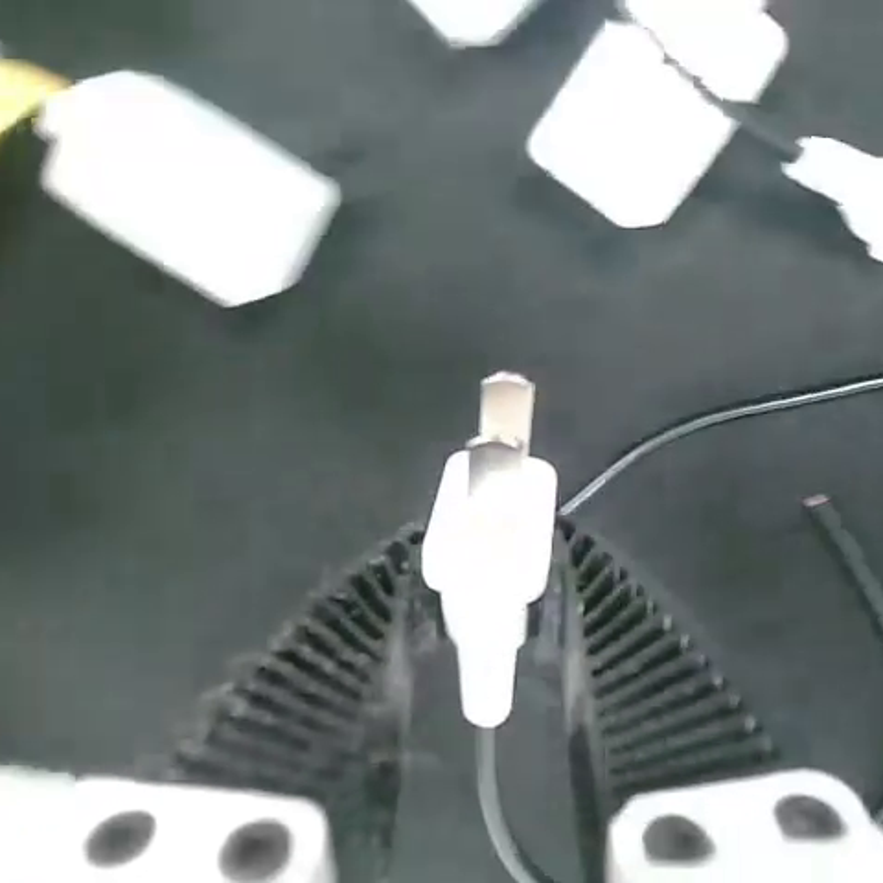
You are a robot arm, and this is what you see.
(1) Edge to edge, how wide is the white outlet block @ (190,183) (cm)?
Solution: 3.9
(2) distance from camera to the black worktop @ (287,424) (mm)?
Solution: 224
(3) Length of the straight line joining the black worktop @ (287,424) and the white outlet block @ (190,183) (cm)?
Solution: 6.8
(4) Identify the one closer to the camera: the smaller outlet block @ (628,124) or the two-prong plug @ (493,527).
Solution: two-prong plug
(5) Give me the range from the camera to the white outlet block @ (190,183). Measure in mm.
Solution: 180
